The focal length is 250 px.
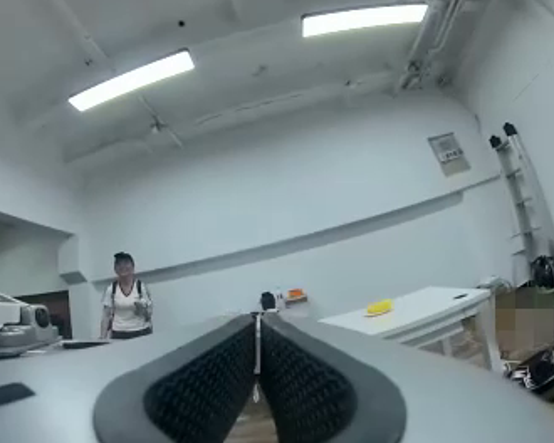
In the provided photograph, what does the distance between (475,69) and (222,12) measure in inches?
125.67

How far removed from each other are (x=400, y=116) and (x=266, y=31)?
205.9 cm

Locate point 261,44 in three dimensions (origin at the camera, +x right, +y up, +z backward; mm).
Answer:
(-144, 1807, -2222)

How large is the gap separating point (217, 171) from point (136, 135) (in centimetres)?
112.7

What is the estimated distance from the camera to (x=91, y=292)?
9.269 ft

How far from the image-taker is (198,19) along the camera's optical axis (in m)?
1.824

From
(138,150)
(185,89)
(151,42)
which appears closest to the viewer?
(151,42)

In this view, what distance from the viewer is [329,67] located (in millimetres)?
2699

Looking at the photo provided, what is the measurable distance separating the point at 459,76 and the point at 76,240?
5.714 metres

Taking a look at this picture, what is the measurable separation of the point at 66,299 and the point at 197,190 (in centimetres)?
245.3

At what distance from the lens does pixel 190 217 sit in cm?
293.6

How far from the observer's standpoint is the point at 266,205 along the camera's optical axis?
2.898m

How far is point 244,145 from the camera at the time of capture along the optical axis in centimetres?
306.2

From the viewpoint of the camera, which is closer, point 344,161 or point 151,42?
point 151,42

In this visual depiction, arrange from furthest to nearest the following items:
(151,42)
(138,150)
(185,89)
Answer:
(138,150)
(185,89)
(151,42)

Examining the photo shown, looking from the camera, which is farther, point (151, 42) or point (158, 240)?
point (158, 240)

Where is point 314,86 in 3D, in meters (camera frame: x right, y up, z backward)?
(0.456, 1.546, -2.667)

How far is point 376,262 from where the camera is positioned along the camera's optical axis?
2.769 metres

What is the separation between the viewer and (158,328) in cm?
280.2

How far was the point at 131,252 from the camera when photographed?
2899 millimetres

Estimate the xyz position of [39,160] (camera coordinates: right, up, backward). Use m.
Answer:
(-2.863, 0.660, -2.279)

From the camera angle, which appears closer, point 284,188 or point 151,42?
point 151,42

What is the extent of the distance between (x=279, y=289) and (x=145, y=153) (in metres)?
2.523
